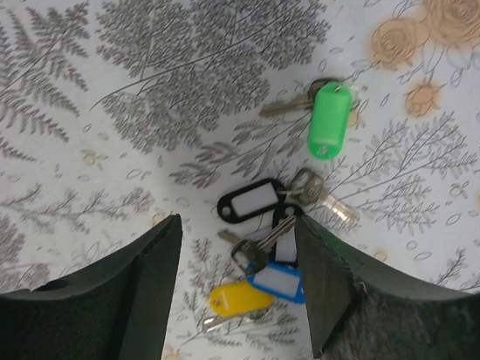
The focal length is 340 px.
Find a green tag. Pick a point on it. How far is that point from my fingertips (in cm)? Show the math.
Where the fingertips would meet: at (238, 222), depth ≈ 14.9 cm
Green tag: at (333, 99), depth ≈ 20.9 cm
Forward = object depth - fingertip depth = 20.9 - 14.9 = 6.0 cm
Right of the fingertips ≈ 5.8 cm
Down from the fingertips ≈ -6.8 cm
Distance = sqrt(forward^2 + right^2 + down^2) = sqrt(6.0^2 + 5.8^2 + (-6.8)^2) = 10.8 cm
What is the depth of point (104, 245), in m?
0.246
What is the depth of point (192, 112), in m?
0.222
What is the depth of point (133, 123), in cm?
22.6
